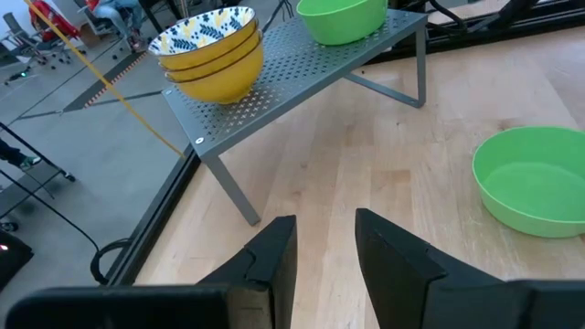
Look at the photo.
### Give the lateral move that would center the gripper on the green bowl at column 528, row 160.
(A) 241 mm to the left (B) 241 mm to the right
B

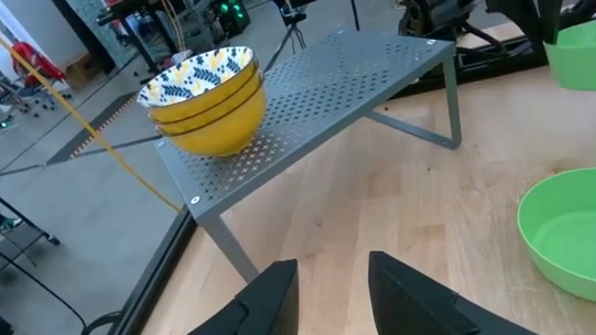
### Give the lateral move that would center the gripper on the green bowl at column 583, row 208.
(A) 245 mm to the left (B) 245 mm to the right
B

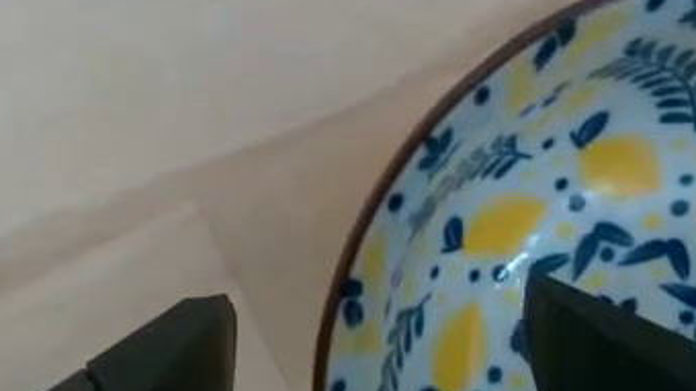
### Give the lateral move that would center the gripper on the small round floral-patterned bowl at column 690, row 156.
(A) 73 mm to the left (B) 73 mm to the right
B

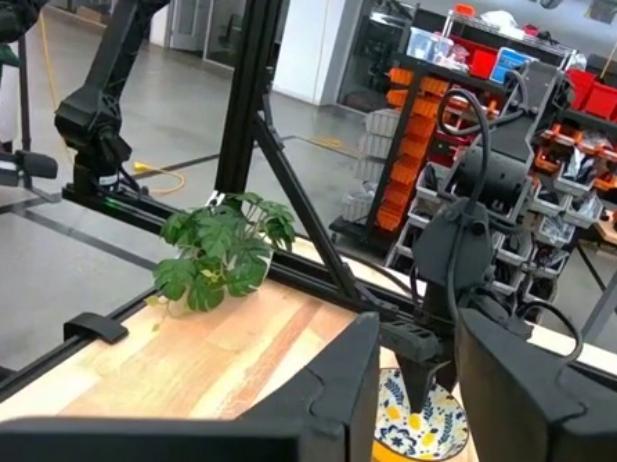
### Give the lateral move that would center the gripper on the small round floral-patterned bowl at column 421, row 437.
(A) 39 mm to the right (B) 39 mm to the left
A

